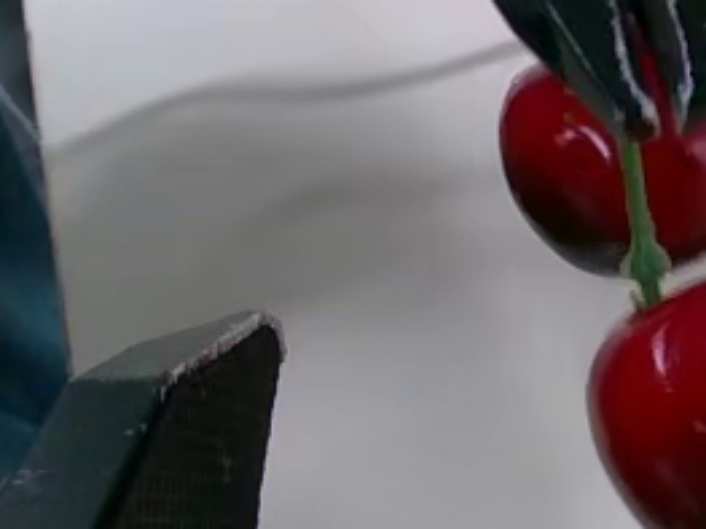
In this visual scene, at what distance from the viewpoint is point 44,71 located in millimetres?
384

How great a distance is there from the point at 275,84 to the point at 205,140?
1.12 inches

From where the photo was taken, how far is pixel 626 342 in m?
0.092

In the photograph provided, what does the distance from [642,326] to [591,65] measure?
2.8 centimetres

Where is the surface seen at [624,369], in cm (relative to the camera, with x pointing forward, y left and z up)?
(9.1, -2.4, -0.9)

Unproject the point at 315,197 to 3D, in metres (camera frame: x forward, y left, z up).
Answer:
(0.321, 0.010, 0.020)

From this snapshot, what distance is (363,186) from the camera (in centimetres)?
31.7

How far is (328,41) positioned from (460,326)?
0.382ft

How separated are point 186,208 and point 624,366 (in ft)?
0.841

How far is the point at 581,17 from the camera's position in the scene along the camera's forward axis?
0.072 m

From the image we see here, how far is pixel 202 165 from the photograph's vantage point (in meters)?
0.341

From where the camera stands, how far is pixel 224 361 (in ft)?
0.294

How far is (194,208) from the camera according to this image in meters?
0.334

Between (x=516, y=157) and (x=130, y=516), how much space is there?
0.193ft

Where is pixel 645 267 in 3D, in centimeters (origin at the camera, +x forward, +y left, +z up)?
(10.3, -2.9, 0.0)

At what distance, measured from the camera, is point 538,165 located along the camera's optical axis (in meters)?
0.108

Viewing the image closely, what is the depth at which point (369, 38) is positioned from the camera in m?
0.343
